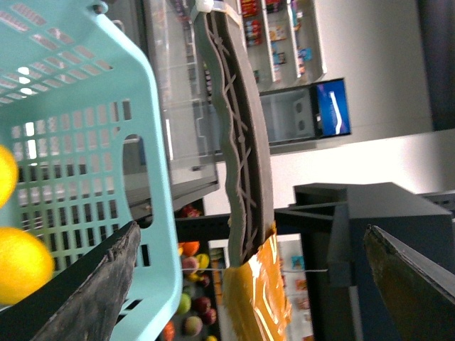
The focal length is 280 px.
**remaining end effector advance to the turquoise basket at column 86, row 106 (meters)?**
Roughly 0.249 meters.

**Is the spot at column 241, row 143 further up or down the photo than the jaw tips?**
The spot at column 241, row 143 is further up in the photo.

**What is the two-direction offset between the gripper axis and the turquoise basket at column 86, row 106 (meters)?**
Move the gripper 0.174 meters to the left and 0.028 meters down.

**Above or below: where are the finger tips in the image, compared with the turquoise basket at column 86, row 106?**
The finger tips appear below the turquoise basket at column 86, row 106 in the image.

